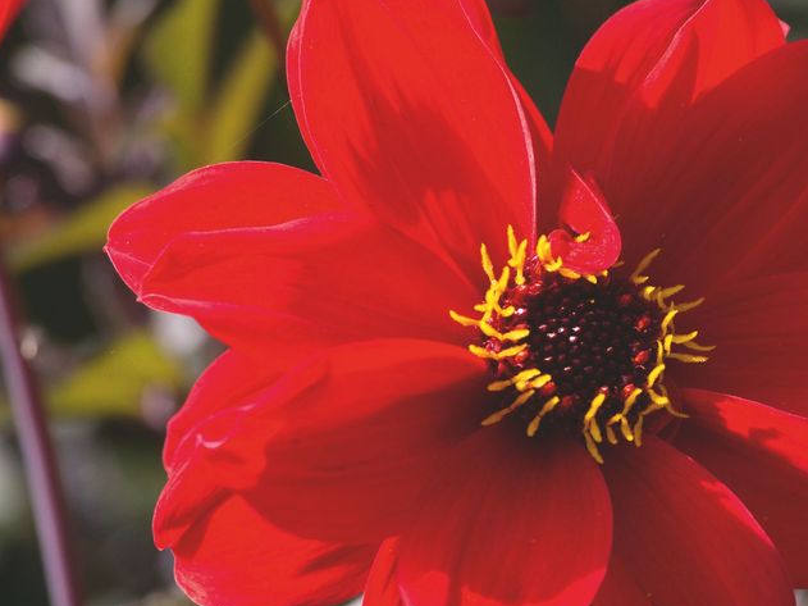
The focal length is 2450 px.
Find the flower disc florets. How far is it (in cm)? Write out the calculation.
Location: (578, 343)
Edge pixels: (485, 297), (679, 413)
Size in the image = √((679 - 485)² + (413 - 297)²) = 226 px
Physical size ≈ 2.4 cm
Distance = focal length × physical size / size in the image = 2450 × 2.4 / 226 = 26.0 cm
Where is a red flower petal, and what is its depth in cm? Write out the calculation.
Location: (281, 264)
Edge pixels: (110, 228), (474, 297)
Size in the image = √((474 - 110)² + (297 - 228)²) = 370 px
Physical size ≈ 3.6 cm
Distance = focal length × physical size / size in the image = 2450 × 3.6 / 370 = 23.8 cm
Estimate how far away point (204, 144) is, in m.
0.338
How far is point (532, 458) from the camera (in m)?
0.256
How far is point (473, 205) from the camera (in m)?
0.251
